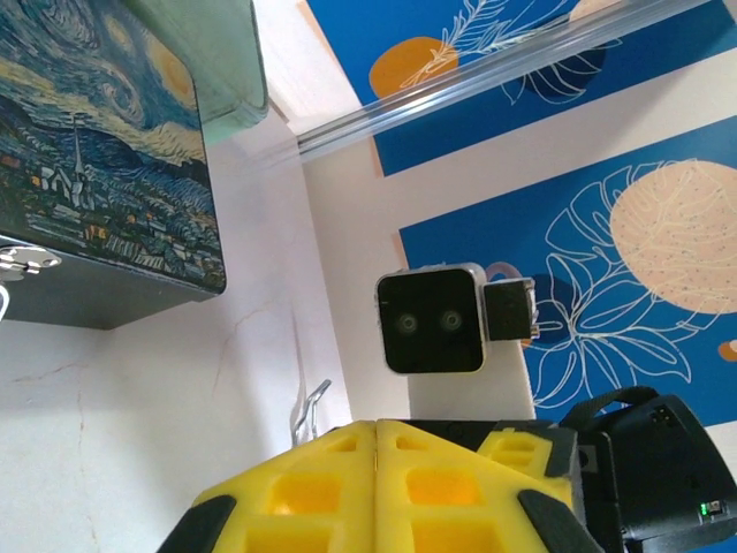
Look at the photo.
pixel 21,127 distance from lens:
17.8 centimetres
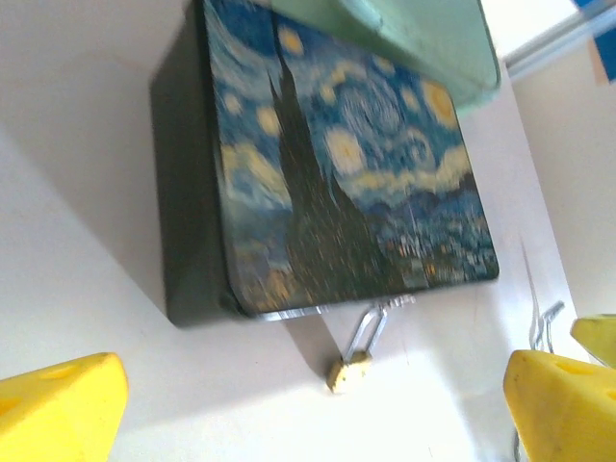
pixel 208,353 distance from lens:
23.2 centimetres
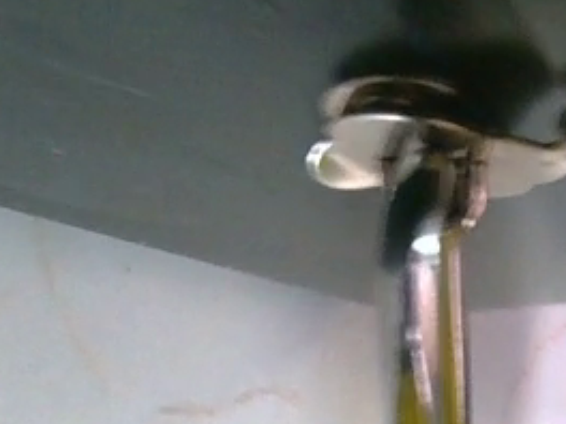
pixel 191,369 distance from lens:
16.5 centimetres
